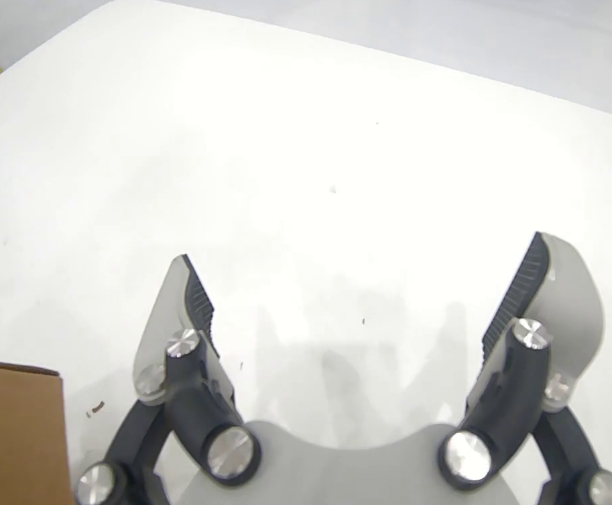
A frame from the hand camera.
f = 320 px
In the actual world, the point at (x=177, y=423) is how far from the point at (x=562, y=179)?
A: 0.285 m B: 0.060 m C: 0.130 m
A: 0.285 m
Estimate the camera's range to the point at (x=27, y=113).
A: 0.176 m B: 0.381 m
B: 0.381 m
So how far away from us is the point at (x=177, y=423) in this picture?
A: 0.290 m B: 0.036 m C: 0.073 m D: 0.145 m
C: 0.073 m
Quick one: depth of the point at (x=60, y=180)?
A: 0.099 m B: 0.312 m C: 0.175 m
B: 0.312 m
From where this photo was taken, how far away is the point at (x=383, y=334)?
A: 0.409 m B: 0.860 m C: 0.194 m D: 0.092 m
C: 0.194 m
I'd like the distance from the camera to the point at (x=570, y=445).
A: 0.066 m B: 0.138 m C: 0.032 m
A: 0.066 m
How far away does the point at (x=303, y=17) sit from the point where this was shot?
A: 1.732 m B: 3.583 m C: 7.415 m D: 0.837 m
A: 1.732 m
